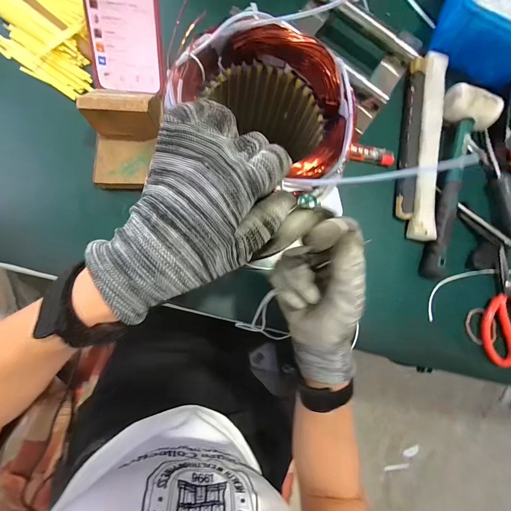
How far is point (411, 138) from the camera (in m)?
0.380
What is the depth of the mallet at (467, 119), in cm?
36.6
